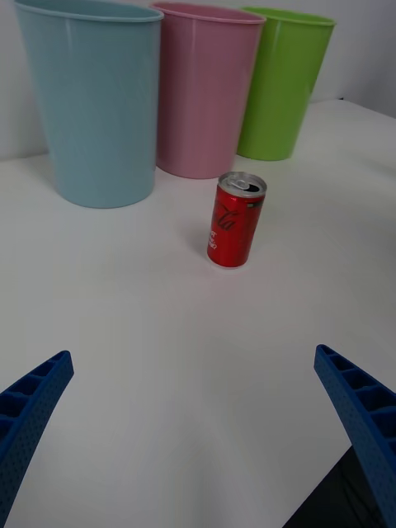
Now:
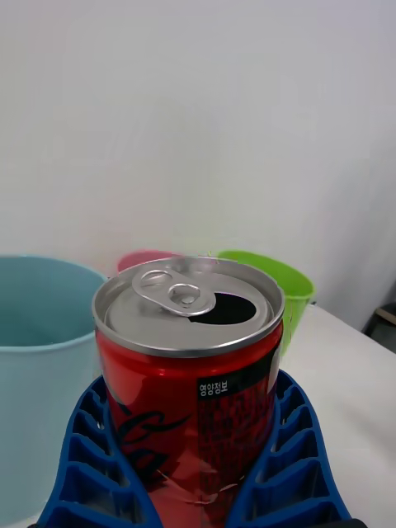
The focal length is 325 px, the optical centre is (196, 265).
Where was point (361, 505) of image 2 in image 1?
[373, 202]
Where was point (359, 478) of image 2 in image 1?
[373, 191]
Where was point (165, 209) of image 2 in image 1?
out of view
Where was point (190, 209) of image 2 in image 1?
out of view
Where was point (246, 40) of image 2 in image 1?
out of view
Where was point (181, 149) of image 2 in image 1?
out of view
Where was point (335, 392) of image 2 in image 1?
[358, 151]
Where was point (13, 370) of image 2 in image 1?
[97, 46]
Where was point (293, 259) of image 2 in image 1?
hidden
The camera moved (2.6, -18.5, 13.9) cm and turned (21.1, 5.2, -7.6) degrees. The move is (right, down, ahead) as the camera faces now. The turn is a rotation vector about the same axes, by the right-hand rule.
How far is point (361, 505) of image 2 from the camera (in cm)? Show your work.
In image 1: (373, 202)
Lens distortion: small
With the camera's turn undone = (373, 202) rotated by (-21.1, -5.2, 7.6) degrees = (336, 344)
Disparity in y = 344 − 505 = -161 px
Pixels from centre = 344 − 265 = 79 px
Depth = (focal length × move down − pixels from centre × move ahead) ÷ disparity = (325 × (-18.5) − 79 × 13.9) ÷ (-161) = (-6012.5 − 1098.1) ÷ (-161) = -7110.6 ÷ (-161) = 44.2 cm
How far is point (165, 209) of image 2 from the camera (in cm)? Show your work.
In image 1: out of view, so can't triangulate
Depth by eye ≈ 52.2 cm
